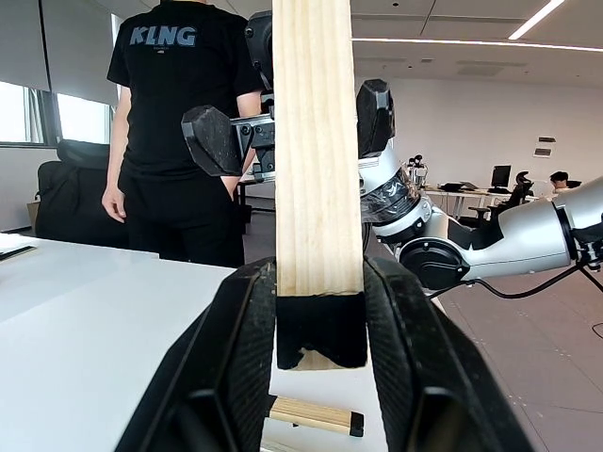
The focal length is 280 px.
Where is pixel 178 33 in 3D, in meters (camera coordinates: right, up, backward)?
(-0.384, 0.609, -0.823)

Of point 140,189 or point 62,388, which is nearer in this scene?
point 62,388

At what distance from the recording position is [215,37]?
0.83 metres

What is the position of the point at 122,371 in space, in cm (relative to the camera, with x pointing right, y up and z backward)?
(-25.9, -17.3, -39.1)

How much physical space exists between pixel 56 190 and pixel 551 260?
1896 millimetres

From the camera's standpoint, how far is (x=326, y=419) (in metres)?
0.33

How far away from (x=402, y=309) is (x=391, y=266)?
0.070 feet

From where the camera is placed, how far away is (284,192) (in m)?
0.10

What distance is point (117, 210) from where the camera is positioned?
949 mm

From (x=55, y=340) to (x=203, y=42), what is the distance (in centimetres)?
83.3

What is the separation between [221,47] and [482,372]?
1.03 metres

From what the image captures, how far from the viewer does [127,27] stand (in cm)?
84.2

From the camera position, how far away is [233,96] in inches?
34.83

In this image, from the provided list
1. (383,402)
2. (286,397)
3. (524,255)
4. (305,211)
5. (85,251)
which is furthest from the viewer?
(85,251)

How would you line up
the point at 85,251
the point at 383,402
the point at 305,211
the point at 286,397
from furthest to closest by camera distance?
the point at 85,251 → the point at 286,397 → the point at 305,211 → the point at 383,402

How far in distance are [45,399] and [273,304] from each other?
42.5 centimetres

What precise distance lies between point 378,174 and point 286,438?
0.985 ft

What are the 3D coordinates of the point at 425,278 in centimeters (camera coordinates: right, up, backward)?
(13.0, -3.8, -32.9)

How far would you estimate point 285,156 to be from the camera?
0.10 meters

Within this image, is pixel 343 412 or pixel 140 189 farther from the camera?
pixel 140 189

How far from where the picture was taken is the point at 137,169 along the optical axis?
89.2cm

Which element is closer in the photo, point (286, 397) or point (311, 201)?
point (311, 201)

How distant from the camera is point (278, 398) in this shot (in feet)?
1.13
